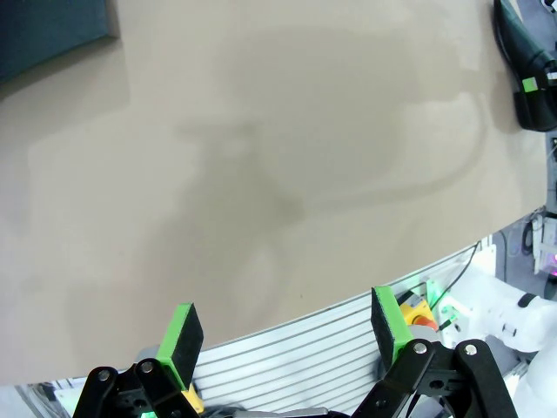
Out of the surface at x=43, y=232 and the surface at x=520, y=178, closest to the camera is the surface at x=43, y=232.
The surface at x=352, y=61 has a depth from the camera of 36.1 centimeters.
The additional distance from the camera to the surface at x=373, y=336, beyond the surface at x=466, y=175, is 17.7 centimeters.
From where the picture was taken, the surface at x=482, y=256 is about 65.0 centimeters away.
